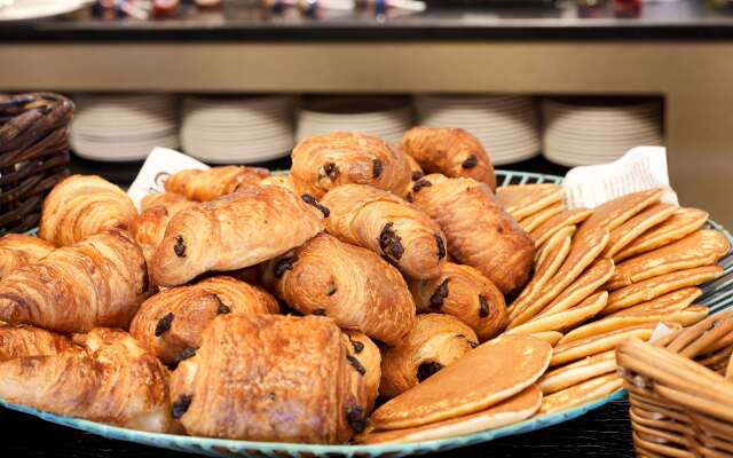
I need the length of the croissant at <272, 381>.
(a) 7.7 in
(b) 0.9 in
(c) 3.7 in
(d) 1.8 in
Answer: c
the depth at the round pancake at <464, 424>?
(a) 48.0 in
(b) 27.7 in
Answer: b
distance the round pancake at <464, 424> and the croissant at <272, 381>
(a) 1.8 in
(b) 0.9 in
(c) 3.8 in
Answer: c
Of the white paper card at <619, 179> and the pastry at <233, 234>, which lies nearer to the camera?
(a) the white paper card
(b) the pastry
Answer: b
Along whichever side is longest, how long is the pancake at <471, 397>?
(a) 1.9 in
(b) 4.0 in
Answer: b
